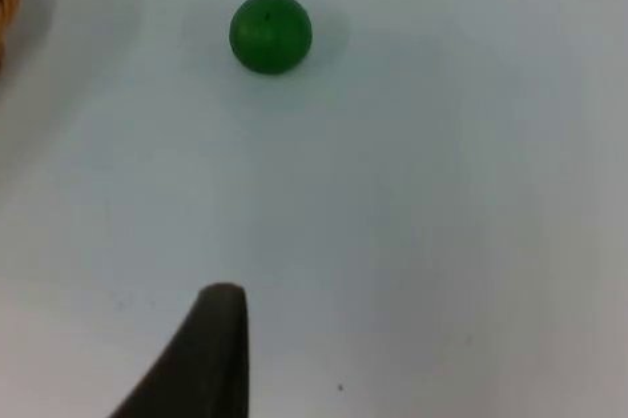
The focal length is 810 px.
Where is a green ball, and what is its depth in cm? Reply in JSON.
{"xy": [272, 32], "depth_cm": 42.1}
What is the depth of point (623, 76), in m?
0.437
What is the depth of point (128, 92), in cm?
44.9
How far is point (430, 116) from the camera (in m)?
0.433
